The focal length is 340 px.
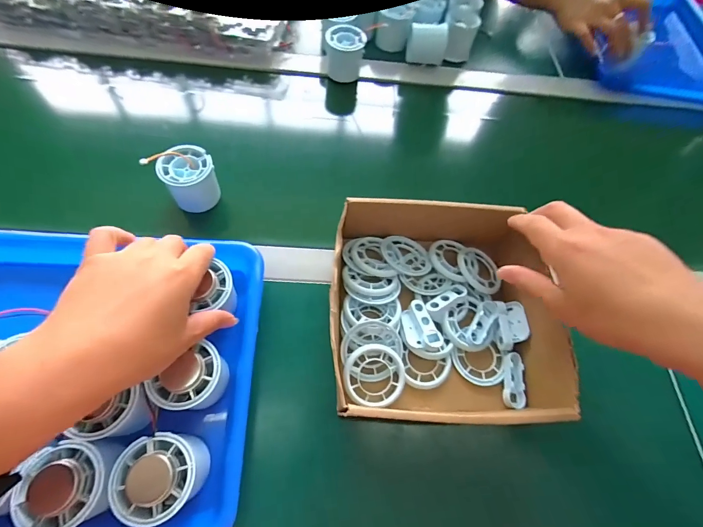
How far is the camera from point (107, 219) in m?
1.984

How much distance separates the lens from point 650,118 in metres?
0.922

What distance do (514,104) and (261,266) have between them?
4.875ft

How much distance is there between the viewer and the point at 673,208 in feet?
2.991

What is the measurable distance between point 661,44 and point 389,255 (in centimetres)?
84.6

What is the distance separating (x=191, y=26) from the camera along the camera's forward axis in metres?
0.485

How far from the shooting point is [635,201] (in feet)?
3.405

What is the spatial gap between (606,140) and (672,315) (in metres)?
1.132

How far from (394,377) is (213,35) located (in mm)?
515

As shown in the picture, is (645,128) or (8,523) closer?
(8,523)

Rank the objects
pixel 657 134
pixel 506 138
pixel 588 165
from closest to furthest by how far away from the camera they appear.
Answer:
1. pixel 657 134
2. pixel 588 165
3. pixel 506 138

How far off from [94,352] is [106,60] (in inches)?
23.26

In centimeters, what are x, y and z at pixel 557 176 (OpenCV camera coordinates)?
(77.6, -32.5, 130.8)

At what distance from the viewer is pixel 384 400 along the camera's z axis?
0.311 meters

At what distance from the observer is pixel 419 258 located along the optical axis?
1.229ft

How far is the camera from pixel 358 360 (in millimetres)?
318

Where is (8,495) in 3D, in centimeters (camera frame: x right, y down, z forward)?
(-22.5, 15.2, 21.7)

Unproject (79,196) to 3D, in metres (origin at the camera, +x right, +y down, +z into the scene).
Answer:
(-1.598, -0.390, 1.961)

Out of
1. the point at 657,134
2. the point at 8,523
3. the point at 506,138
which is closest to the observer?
the point at 8,523

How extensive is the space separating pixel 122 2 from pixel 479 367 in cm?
65.5

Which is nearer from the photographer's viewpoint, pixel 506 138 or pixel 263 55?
pixel 263 55

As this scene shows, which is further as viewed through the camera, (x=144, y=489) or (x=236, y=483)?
(x=236, y=483)

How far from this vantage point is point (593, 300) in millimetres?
237
